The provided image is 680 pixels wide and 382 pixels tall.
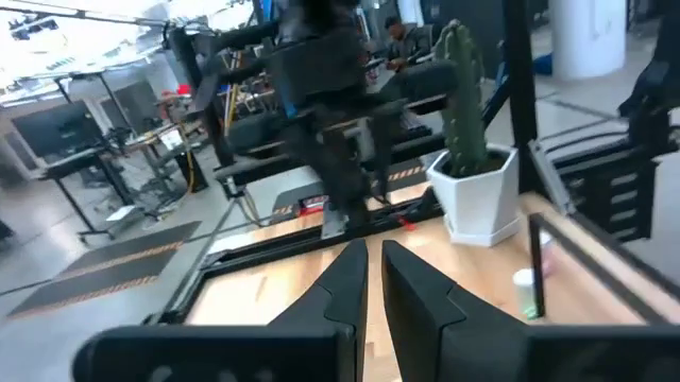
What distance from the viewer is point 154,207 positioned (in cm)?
399.7

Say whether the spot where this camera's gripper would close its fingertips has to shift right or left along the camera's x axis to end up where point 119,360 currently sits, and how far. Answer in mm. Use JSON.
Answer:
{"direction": "left", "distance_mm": 34}

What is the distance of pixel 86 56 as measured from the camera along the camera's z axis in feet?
12.86

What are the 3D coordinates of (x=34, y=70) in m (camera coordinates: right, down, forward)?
(-3.383, -1.358, 3.734)

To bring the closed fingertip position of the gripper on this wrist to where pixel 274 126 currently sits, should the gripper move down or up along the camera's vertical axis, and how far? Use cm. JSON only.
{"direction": "up", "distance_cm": 7.3}

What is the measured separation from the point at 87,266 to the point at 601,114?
4.88 m

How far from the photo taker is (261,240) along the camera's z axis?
84.0cm

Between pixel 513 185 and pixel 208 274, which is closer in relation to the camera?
pixel 513 185

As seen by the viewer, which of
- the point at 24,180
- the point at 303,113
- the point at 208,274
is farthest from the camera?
the point at 24,180

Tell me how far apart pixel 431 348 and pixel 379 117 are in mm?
225

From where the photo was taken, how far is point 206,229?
322.8cm

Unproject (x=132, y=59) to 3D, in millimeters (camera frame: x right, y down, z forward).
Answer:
(-2559, -1633, 4135)

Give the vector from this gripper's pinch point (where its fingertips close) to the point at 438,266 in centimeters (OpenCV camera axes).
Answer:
(15.1, 10.4, 47.1)

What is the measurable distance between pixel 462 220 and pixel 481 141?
135 millimetres

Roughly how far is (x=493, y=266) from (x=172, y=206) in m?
4.22

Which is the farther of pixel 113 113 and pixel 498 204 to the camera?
pixel 113 113

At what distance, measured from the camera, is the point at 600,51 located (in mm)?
3544

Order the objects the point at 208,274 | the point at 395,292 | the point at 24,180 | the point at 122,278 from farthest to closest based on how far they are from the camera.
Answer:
the point at 24,180
the point at 122,278
the point at 208,274
the point at 395,292

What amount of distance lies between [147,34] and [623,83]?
531.2 cm

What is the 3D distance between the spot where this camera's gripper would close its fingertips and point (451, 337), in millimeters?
57

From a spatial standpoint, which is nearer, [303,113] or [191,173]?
[303,113]

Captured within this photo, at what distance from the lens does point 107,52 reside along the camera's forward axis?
400.2 cm

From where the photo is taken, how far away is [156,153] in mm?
4124

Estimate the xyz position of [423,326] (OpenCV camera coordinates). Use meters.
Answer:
(0.015, 0.025, 0.064)

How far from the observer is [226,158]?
3.483 feet

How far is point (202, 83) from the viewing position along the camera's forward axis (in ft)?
3.14

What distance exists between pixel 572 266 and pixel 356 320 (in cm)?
54.6
